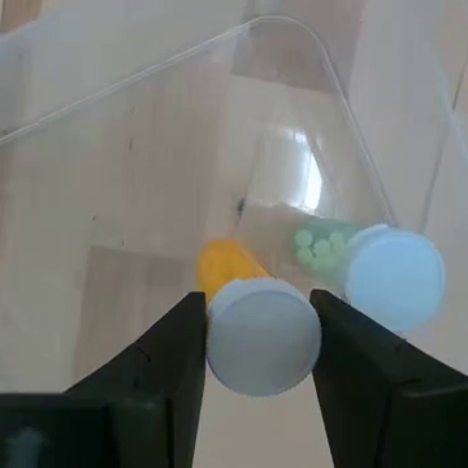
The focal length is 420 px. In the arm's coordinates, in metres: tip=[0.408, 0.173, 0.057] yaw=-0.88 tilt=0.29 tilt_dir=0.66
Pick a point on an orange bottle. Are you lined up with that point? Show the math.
Orange bottle: at (255, 324)
Spot straight below the gripper: (248, 307)
Gap right in the image ≈ -0.001 m
Gap up in the image ≈ 0.001 m
Image right, in the arm's axes = (cos(yaw), sin(yaw)) = (cos(-0.88), sin(-0.88)) = (0.637, -0.771)
Image up, in the arm's axes = (-sin(yaw), cos(yaw)) = (0.771, 0.637)
Move = gap right · image right + gap up · image up = -0.001 · (0.637, -0.771) + 0.001 · (0.771, 0.637) = (0.000, 0.001) m
Goal = tip + move = (0.408, 0.173) + (0.000, 0.001) = (0.408, 0.174) m
Distance to move = √(0.000² + 0.001²) = 0.001 m
Lined up (within 0.02 m)? 0.001 < 0.02, so yes
